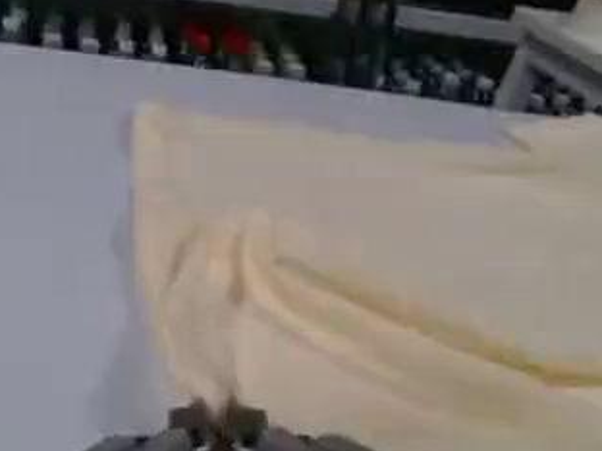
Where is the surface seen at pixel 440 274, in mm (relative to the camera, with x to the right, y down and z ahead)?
(73, 27, 363)

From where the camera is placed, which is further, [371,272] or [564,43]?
[564,43]

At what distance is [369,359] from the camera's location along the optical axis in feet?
0.934

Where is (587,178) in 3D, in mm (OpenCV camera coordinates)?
(216, -35, 544)

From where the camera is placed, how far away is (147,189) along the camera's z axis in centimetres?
35.8

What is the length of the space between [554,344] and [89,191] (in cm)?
25.0

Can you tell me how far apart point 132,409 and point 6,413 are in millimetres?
45

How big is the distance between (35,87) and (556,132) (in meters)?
0.447

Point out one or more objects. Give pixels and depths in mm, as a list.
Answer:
- cloth (465, 305): 340 mm

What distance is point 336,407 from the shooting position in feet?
0.841

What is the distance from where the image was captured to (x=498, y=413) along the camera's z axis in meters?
0.278

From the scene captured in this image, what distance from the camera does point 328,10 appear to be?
1.330 m

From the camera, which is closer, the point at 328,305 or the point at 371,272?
the point at 328,305

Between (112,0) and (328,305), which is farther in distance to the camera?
(112,0)

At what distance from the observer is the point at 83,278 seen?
0.912 ft

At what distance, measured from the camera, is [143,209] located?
1.117 ft

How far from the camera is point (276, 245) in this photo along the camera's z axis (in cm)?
33.5

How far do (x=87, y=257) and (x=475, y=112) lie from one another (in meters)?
0.437
